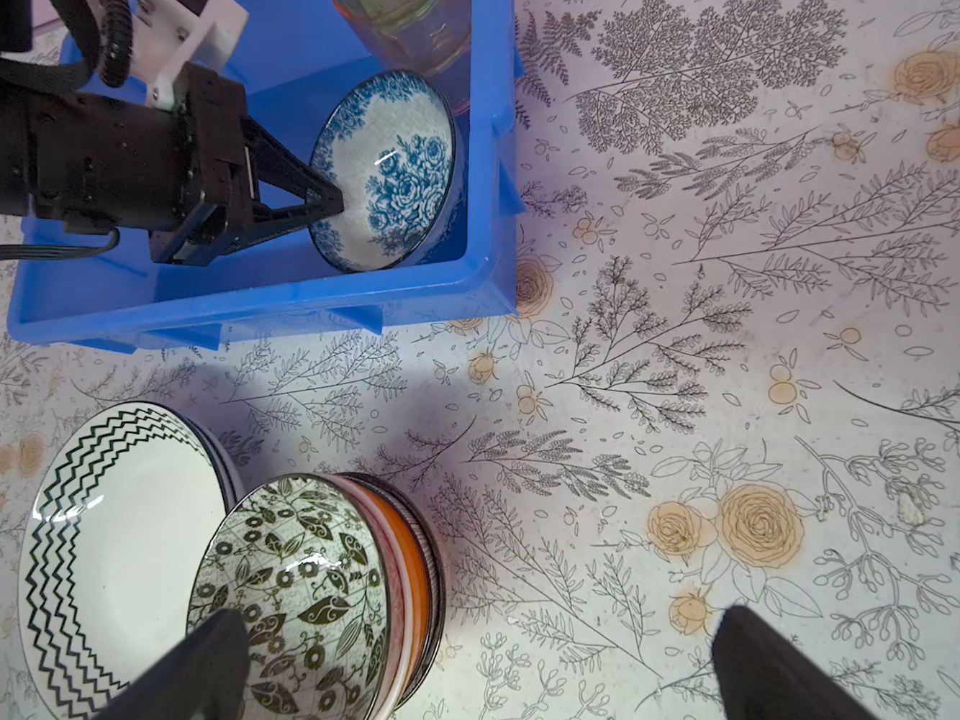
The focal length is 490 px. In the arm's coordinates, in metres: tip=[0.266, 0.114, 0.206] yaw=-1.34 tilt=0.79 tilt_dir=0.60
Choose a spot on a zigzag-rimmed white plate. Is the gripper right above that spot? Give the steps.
Zigzag-rimmed white plate: pixel (127, 540)
Where the gripper would land: (596, 544)
Error right in the image ≈ -0.356 m
Error up in the image ≈ -0.005 m
Image right, in the arm's axes = (cos(yaw), sin(yaw)) = (cos(-1.34), sin(-1.34)) = (0.229, -0.973)
Image up, in the arm's axes = (-sin(yaw), cos(yaw)) = (0.973, 0.229)
Move = error right × image right + error up × image up = -0.356 × (0.229, -0.973) + (-0.005) × (0.973, 0.229) = (-0.086, 0.345) m
New position = tip + move = (0.266, 0.114) + (-0.086, 0.345) = (0.180, 0.459) m
Distance to move = √((-0.086)² + 0.345²) = 0.356 m
Lined up (within 0.02 m)? 0.356 ≥ 0.02, so no
